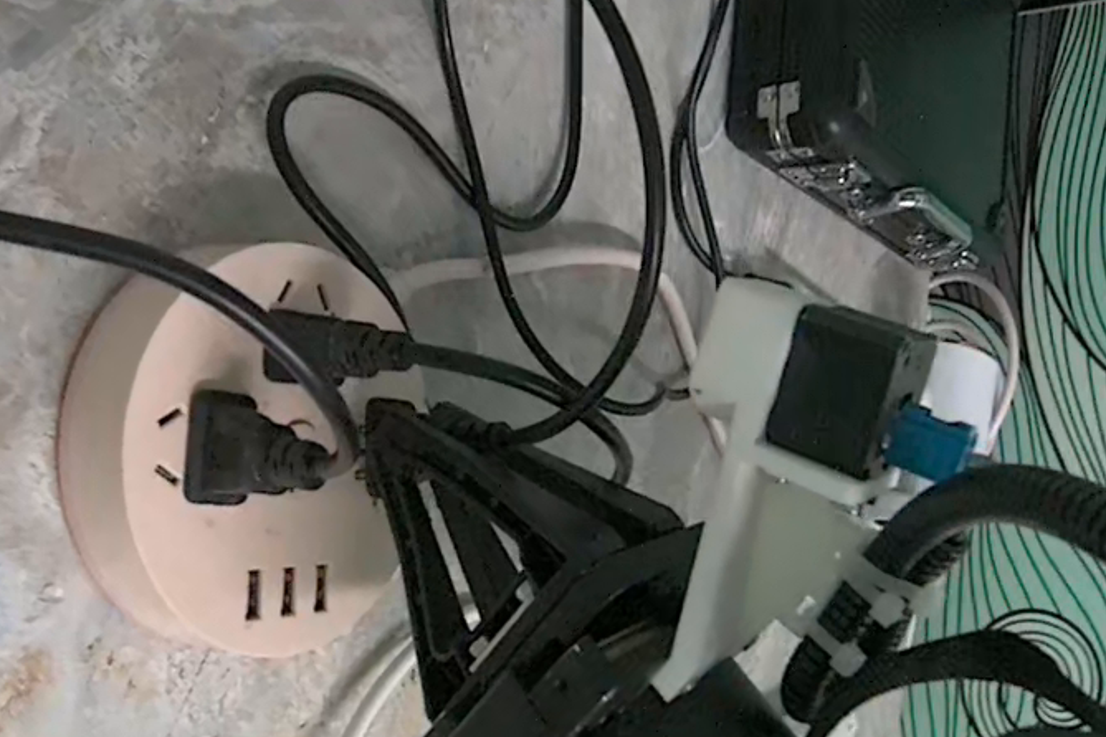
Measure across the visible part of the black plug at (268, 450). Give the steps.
Actual size ≈ 4.0 cm
Opposite edges: (186, 445), (331, 455)
Apparent size = √((331 − 186)² + (455 − 445)²) = 145 px
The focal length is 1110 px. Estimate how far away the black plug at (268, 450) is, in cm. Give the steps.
Distance = focal length × actual size / apparent size = 1110 × 4.0 / 145 = 30.6 cm
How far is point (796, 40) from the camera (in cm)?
54.0
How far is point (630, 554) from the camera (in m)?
0.281
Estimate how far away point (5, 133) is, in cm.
27.3
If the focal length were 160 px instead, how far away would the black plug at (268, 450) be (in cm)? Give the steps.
Distance = focal length × actual size / apparent size = 160 × 4.0 / 145 = 4.4 cm
